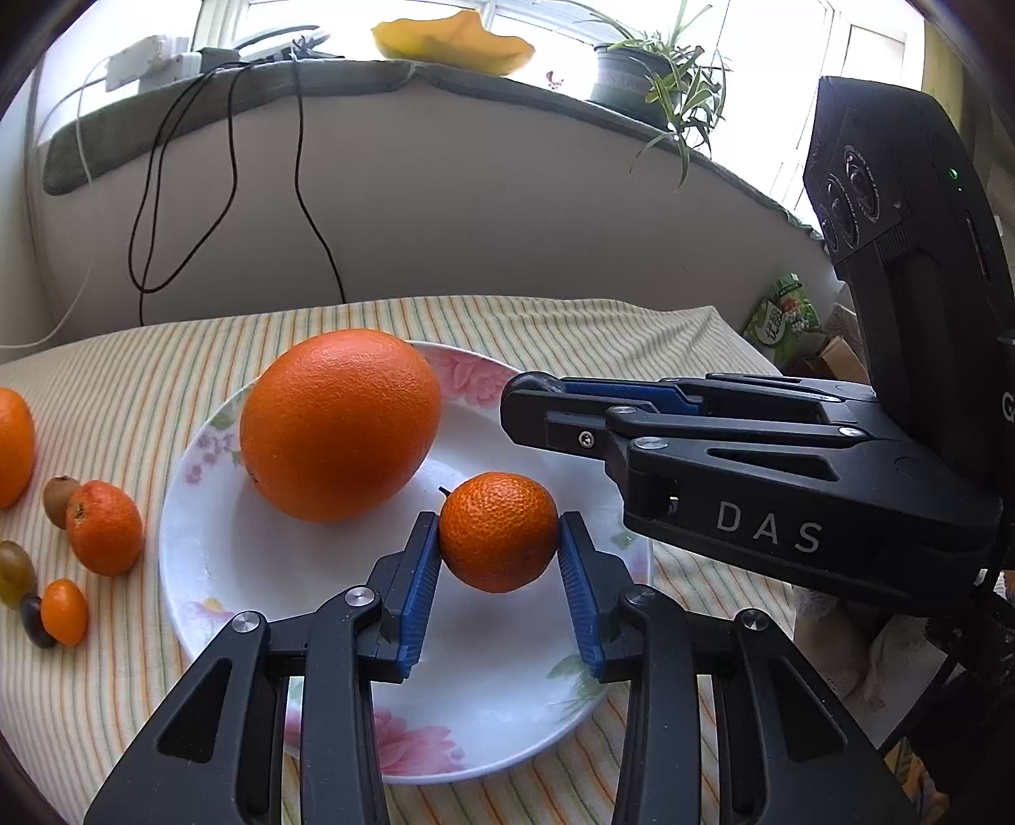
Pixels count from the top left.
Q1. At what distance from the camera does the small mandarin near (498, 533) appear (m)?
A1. 0.102 m

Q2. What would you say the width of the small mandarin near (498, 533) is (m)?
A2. 0.035 m

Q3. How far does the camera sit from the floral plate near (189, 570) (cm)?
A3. 8.9 cm

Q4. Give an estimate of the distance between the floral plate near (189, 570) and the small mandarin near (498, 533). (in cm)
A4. 10.2 cm

